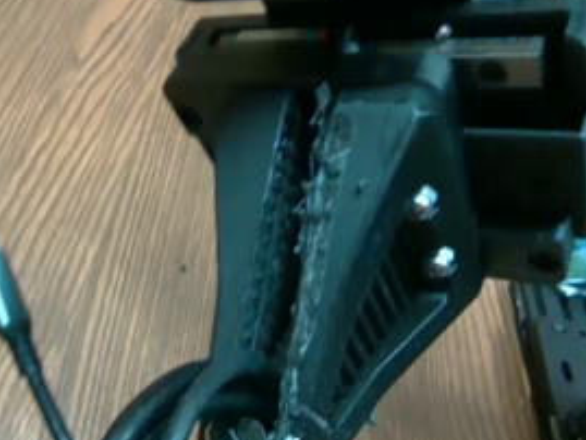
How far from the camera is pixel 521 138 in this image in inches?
6.06

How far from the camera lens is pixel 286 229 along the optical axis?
14.8 cm

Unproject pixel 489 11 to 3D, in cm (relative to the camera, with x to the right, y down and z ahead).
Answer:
(4.0, -4.3, 14.8)

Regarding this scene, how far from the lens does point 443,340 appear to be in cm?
47.6

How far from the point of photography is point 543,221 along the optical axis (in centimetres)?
16.8

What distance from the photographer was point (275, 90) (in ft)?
0.517

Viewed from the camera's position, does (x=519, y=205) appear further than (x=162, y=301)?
No

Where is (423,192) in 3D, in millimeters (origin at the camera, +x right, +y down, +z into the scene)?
(26, -5, 145)

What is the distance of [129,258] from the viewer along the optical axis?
0.454 meters

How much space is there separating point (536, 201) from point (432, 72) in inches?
1.68

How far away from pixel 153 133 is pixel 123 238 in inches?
4.56

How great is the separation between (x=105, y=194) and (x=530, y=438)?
321mm

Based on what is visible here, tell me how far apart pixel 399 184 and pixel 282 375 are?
0.142ft

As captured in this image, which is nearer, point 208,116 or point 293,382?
point 293,382

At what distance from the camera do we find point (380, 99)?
14.3cm

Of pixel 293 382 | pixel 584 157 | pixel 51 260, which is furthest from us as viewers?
pixel 51 260

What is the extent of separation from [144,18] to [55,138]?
20.0cm

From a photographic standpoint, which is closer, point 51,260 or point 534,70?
point 534,70

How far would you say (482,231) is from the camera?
17.0 centimetres

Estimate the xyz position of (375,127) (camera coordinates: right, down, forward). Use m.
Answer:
(0.016, -0.018, 0.140)

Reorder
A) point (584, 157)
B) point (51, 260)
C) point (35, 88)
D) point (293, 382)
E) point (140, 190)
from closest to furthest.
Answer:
point (293, 382), point (584, 157), point (51, 260), point (140, 190), point (35, 88)

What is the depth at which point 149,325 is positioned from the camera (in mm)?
421
